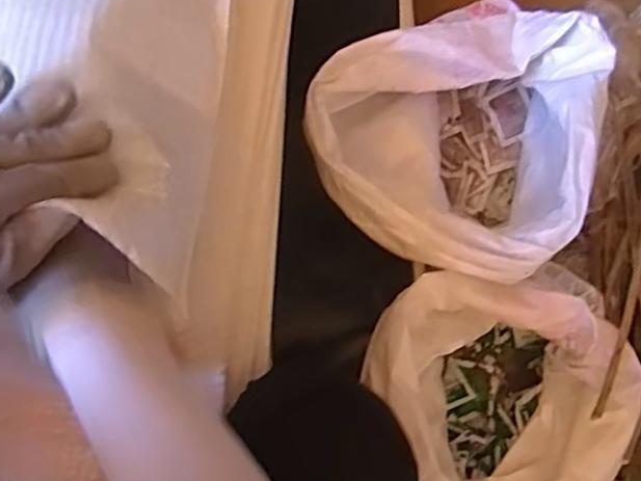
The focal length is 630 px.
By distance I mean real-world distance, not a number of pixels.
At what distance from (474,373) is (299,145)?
384 mm

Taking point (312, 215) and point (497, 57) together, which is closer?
point (497, 57)

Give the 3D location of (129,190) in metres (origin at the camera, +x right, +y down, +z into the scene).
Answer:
(-0.103, -0.025, 0.369)

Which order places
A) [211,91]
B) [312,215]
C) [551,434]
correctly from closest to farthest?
[211,91], [551,434], [312,215]

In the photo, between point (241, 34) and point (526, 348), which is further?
point (526, 348)

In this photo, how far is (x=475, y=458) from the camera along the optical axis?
2.237 feet

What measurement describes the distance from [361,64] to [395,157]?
4.14 inches

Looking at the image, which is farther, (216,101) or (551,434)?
(551,434)

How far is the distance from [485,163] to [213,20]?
0.43 metres

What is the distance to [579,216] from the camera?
0.61m

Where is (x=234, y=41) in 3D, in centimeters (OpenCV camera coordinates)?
(-6.2, -14.7, 52.0)

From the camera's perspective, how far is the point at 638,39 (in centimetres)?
81.7

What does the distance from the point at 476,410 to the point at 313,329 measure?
24.3 centimetres

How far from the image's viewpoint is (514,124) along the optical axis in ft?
2.65

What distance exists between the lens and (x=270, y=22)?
1.893 ft

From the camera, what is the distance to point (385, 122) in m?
0.72

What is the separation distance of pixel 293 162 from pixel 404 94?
0.696 feet

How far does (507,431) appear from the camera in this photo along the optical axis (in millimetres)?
670

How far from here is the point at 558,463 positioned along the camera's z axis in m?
0.59

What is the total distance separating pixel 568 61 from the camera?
0.71 meters

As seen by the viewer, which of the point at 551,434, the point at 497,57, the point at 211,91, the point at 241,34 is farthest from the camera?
the point at 497,57

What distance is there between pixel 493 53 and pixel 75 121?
472 mm

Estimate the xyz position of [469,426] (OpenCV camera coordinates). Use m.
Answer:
(0.180, 0.223, 0.723)
